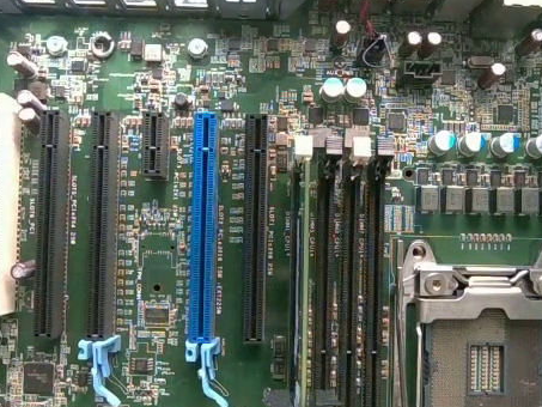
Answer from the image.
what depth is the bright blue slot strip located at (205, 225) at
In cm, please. Around 18.8 cm.
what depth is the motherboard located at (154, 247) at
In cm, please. 19.4 cm, roughly.
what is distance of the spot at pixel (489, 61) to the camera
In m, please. 0.197 m.
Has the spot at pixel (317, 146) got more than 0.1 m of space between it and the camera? yes
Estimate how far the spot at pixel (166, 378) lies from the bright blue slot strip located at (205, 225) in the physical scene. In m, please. Roughly 0.065 m in a straight line.
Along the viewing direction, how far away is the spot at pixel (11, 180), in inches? About 7.5 in.
